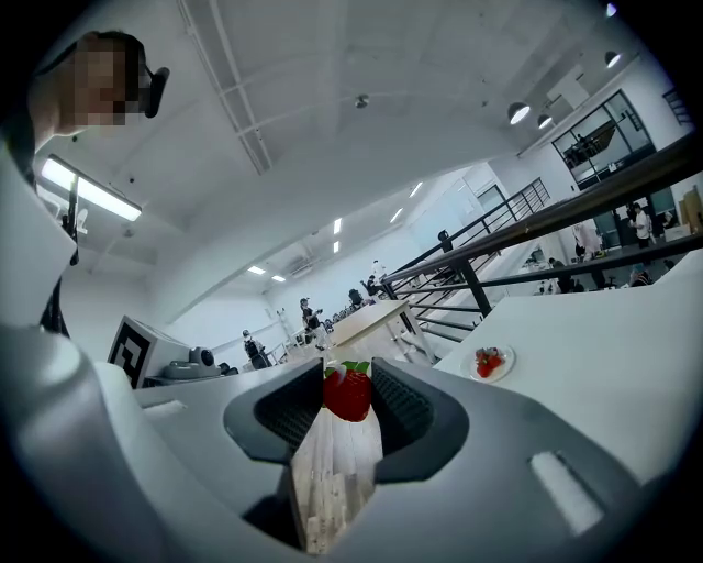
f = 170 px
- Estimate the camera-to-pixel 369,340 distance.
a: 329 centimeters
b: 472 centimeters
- a
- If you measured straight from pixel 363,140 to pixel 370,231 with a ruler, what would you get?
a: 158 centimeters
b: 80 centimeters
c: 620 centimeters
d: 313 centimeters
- d
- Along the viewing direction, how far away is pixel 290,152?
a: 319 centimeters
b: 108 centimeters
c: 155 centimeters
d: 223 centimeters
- d
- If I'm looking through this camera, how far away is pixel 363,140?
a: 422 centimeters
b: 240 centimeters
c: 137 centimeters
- b
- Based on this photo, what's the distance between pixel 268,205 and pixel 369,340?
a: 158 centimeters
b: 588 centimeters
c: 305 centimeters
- c
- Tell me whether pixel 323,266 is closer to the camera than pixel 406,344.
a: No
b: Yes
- a
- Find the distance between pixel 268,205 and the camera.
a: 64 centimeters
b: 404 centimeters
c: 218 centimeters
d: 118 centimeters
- c
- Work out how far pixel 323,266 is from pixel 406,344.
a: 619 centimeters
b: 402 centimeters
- b
